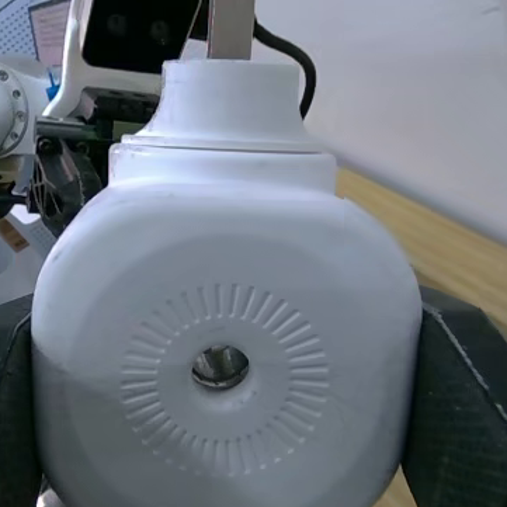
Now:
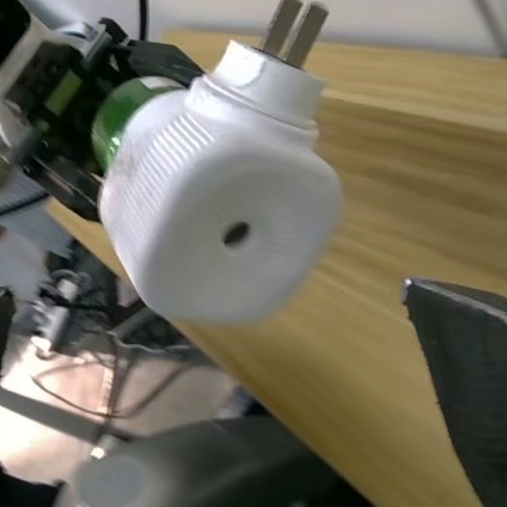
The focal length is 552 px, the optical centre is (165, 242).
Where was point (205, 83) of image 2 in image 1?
moved
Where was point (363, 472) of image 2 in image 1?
out of view
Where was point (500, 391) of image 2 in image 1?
on the gripper
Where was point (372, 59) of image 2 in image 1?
[469, 244]
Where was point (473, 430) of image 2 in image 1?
on the gripper
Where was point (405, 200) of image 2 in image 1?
hidden
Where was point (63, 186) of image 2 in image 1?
moved
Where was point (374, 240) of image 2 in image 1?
hidden
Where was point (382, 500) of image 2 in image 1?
out of view
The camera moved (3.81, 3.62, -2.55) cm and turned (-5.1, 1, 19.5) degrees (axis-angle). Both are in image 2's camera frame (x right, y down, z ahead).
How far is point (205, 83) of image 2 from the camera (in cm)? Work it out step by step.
Match in image 1: it moved, so can't triangulate
Depth ≈ 14.2 cm
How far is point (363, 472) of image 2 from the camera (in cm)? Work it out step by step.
Match in image 1: out of view, so can't triangulate
Depth ≈ 32.5 cm
